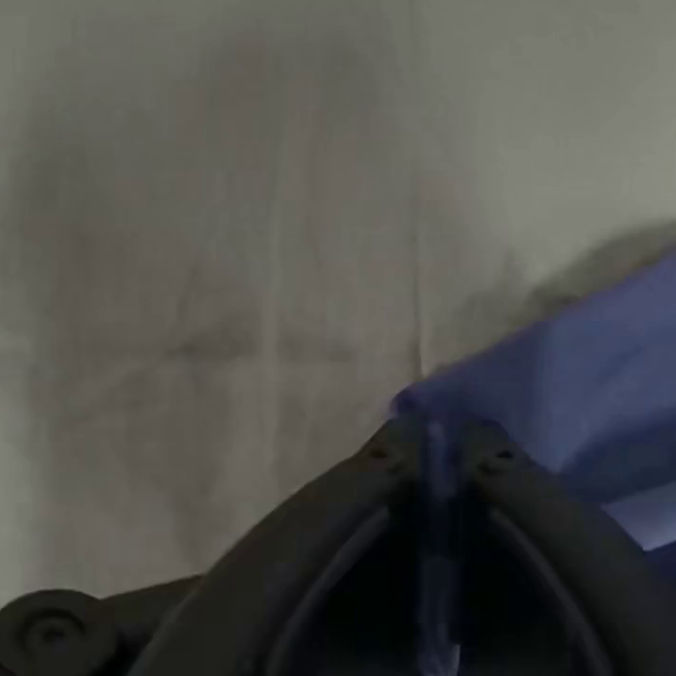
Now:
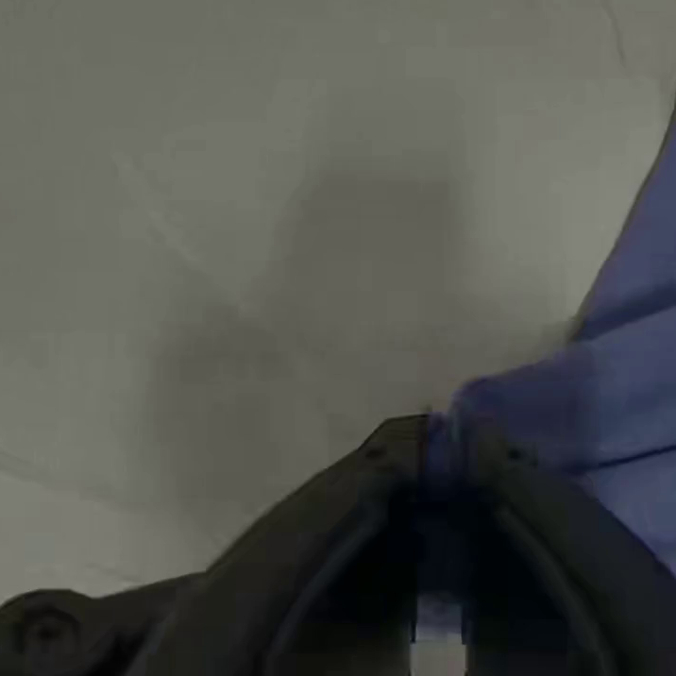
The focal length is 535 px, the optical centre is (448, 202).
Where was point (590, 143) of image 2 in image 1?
hidden
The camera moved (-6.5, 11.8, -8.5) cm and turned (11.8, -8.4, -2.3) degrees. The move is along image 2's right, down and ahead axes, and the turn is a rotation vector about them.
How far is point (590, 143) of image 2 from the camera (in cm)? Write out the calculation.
Match in image 1: hidden, so can't triangulate
Depth ≈ 17.9 cm
